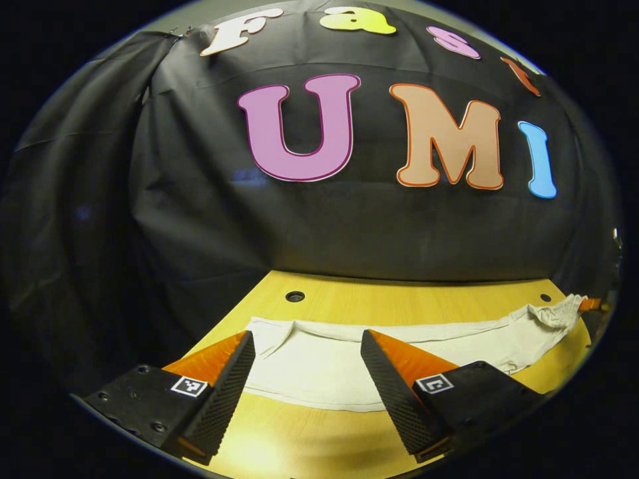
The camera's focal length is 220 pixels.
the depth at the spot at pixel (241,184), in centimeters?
roughly 53 centimeters

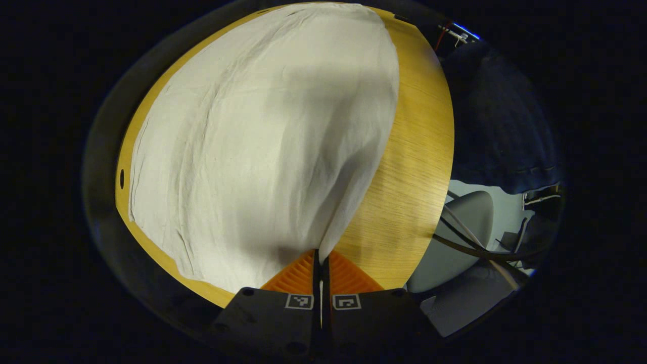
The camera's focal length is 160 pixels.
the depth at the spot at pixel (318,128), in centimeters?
roughly 12 centimeters

